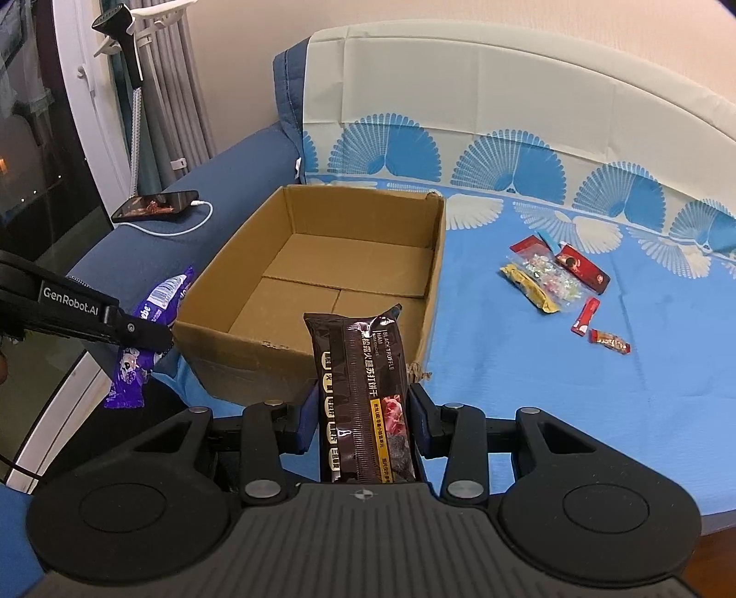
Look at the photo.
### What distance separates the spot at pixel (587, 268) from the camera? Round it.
53 centimetres

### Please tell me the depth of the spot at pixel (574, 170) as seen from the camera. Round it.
63 centimetres

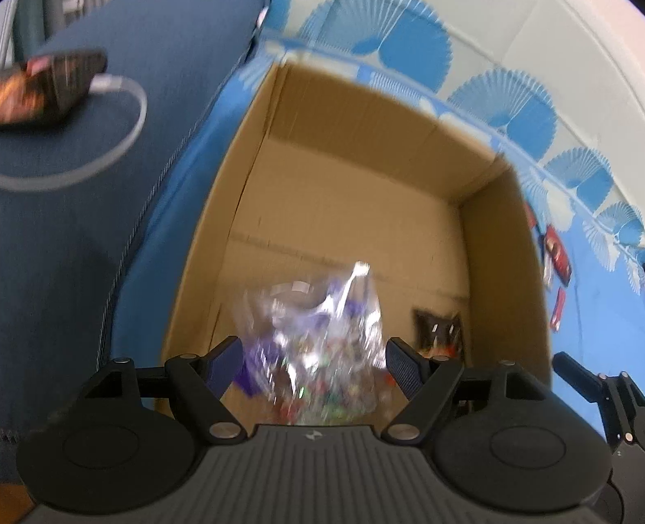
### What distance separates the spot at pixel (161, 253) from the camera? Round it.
25 centimetres

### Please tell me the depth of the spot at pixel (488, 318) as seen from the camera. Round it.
28 centimetres

